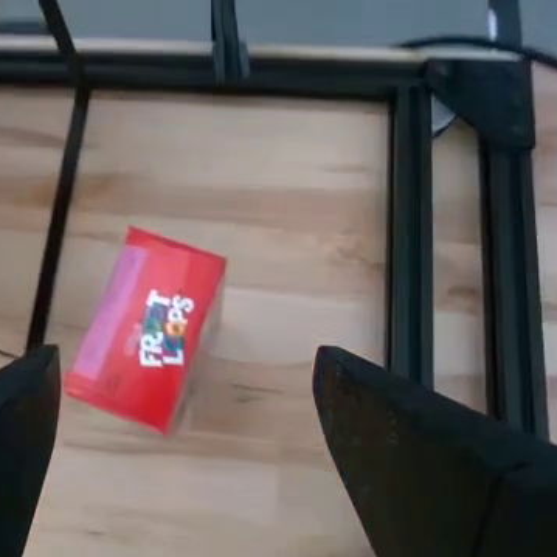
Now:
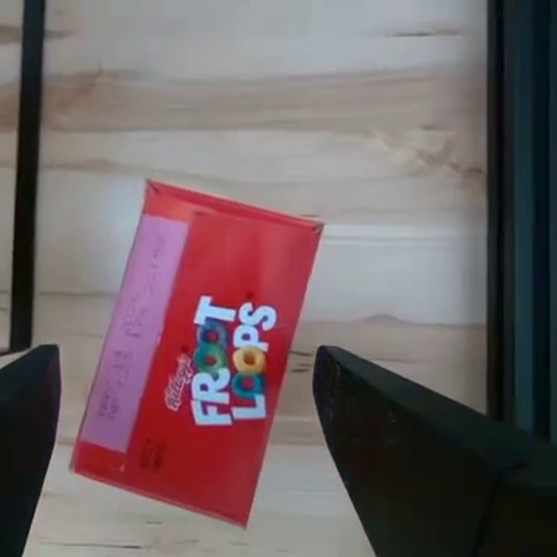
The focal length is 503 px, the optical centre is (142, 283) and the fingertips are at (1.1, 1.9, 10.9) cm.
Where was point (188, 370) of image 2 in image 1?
[140, 332]
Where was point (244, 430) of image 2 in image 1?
[168, 370]
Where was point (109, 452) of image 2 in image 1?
[87, 379]
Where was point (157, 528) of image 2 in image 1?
[118, 519]
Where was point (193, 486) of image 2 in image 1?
[137, 402]
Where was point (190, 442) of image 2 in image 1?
[136, 375]
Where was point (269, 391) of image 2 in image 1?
[186, 351]
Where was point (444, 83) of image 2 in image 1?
[357, 203]
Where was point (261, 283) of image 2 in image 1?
[187, 285]
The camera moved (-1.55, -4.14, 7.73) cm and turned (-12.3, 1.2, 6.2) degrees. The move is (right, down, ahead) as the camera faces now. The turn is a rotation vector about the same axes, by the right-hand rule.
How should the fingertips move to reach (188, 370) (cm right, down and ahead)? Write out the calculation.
Match in image 1: (140, 332)
Lens distortion: small
Without the rotation = (140, 332) rotated by (12.3, -1.2, -6.2) degrees = (129, 224)
Parallax in y = 224 - 370 = -146 px
Pixels from centre = 224 - 283 = -59 px
Depth = (focal length * move down - pixels from centre * move ahead) / parallax = (503 * (-4.14) - (-59) * 7.73) / (-146) = (-2082.42 - (-456.07)) / (-146) = -1626.35 / (-146) = 11.1 cm
Right of the camera = (x - centre x) * depth / focal length = (188 - 142) * 11.1 / 503 = 1.0 cm
Down from the camera = (y - centre y) * depth / focal length = (370 - 283) * 11.1 / 503 = 1.9 cm
Offset = (right, down, depth) - fingertips = (1.0, 1.9, 11.1) - (1.1, 1.9, 10.9) = (-0.1, 0.0, 0.2) cm
Is that point where the fingertips would close? yes
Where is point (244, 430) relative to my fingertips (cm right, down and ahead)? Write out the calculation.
Match in image 1: (168, 370)
Lens distortion: small
Without the rotation = (168, 370) rotated by (12.3, -1.2, -6.2) degrees = (160, 259)
Parallax in y = 259 - 430 = -171 px
Pixels from centre = 259 - 283 = -24 px
Depth = (focal length * move down - pixels from centre * move ahead) / parallax = (503 * (-4.14) - (-24) * 7.73) / (-171) = (-2082.42 - (-185.52)) / (-171) = -1896.9 / (-171) = 11.1 cm
Right of the camera = (x - centre x) * depth / focal length = (244 - 142) * 11.1 / 503 = 2.3 cm
Down from the camera = (y - centre y) * depth / focal length = (430 - 283) * 11.1 / 503 = 3.2 cm
Offset = (right, down, depth) - fingertips = (2.3, 3.2, 11.1) - (1.1, 1.9, 10.9) = (1.2, 1.3, 0.2) cm
Is that point where the fingertips would close? maybe
